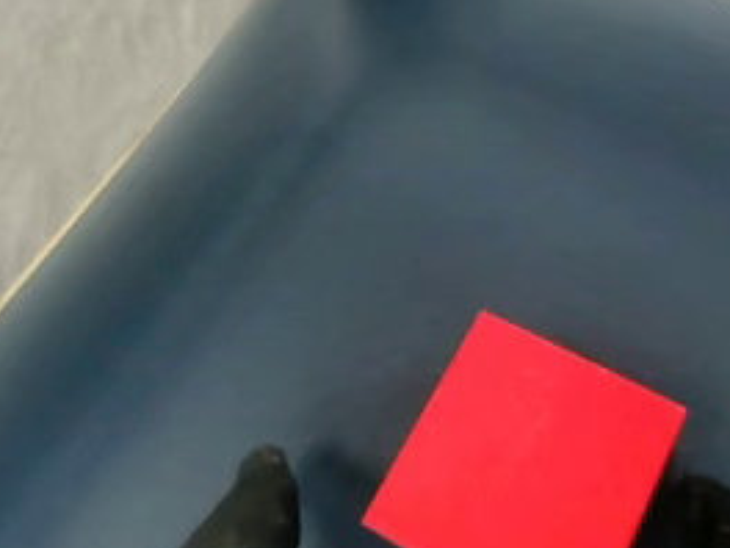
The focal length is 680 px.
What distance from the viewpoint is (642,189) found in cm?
15.3

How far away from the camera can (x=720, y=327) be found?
0.136 metres

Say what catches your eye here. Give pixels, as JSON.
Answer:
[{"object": "red cube", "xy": [529, 482]}]

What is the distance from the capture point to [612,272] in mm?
149

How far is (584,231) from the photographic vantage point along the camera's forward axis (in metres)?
0.154

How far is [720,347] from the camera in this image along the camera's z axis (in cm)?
13.5

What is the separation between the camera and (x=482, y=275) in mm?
159
